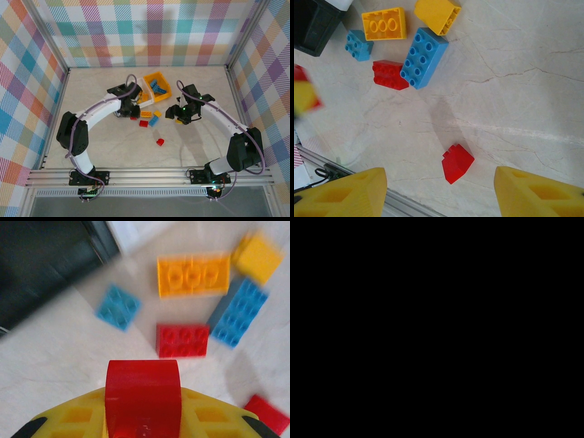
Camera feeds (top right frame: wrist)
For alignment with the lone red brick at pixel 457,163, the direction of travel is right.
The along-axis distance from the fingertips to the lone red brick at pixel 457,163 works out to 93 mm.
